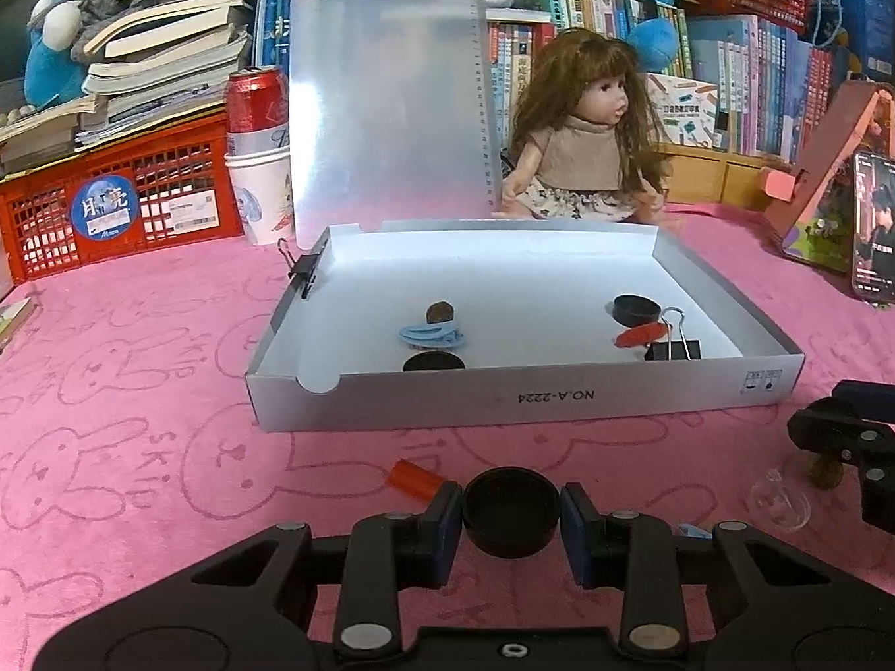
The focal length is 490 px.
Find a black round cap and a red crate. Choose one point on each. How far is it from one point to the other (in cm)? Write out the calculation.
Black round cap: pixel (511, 511), depth ≈ 15.9 cm
Red crate: pixel (114, 204), depth ≈ 40.9 cm
Gap in the image plane ≈ 52.8 cm
Depth gap = 40.9 - 15.9 = 25.0 cm
Total distance = √(gap in the image plane² + depth gap²) = √(52.8² + 25.0²) = 58.4 cm
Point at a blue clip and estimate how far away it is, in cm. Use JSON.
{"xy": [430, 336], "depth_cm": 28.6}
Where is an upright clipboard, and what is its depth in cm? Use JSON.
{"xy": [391, 105], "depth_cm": 45.5}
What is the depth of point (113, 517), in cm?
16.6
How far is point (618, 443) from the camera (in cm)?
23.7
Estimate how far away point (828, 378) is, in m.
0.303
